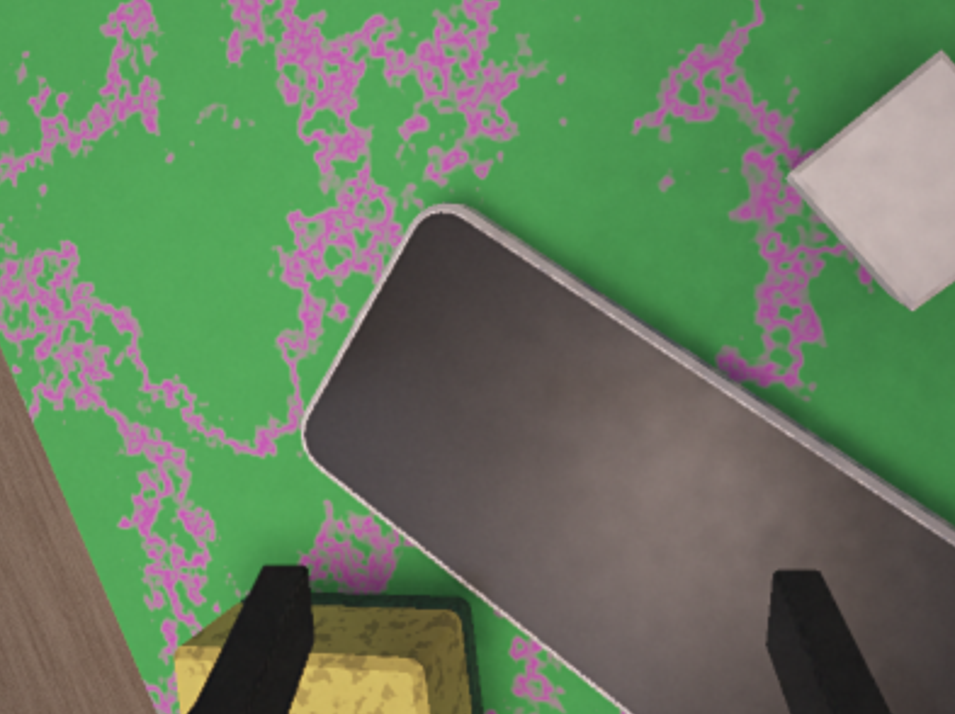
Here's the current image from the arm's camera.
Q1. Gripper vs the surface at (341, 280) in the camera picture: move up or move down to point straight at it?
A1. That's a move up.

Q2. Determine if the end effector, advanced 2 centimetres along its pointing direction, would still be short of the cube at pixel (929, 183).
A2. yep

Q3. How far is the phone laterally from where the fingertips are?
A3. Close to 2.6 centimetres to the right.

